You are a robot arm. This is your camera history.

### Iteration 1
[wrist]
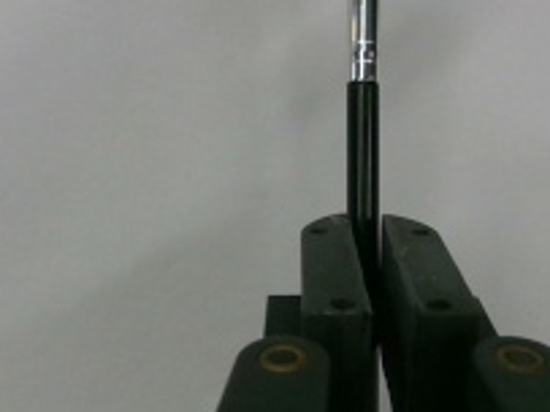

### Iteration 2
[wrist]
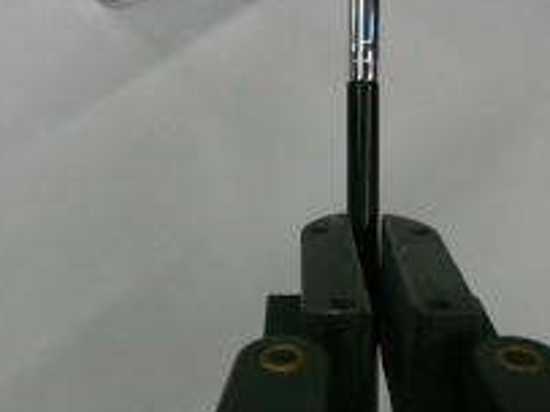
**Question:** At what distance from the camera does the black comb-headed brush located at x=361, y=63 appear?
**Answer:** Approx. 0.090 m.

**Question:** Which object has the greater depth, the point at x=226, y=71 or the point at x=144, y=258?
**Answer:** The point at x=226, y=71.

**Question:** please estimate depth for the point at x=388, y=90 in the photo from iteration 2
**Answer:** Approx. 0.197 m.

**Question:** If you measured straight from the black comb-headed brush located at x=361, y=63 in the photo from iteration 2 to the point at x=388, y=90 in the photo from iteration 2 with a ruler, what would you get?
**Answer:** Approx. 0.111 m.

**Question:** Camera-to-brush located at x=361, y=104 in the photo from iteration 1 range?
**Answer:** Approx. 0.090 m.

